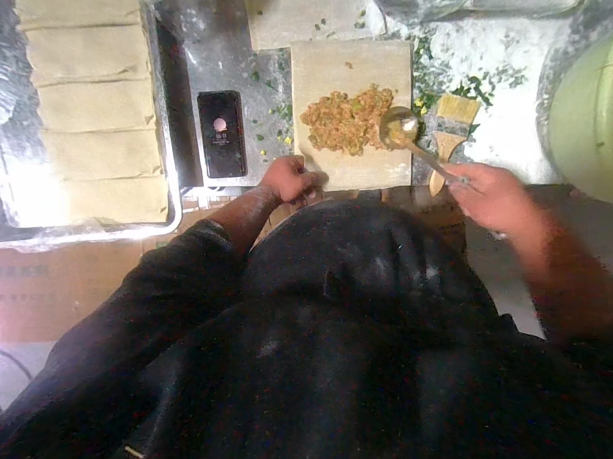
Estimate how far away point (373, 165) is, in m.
0.508
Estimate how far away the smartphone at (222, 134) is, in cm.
51.6
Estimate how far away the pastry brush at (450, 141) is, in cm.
53.2
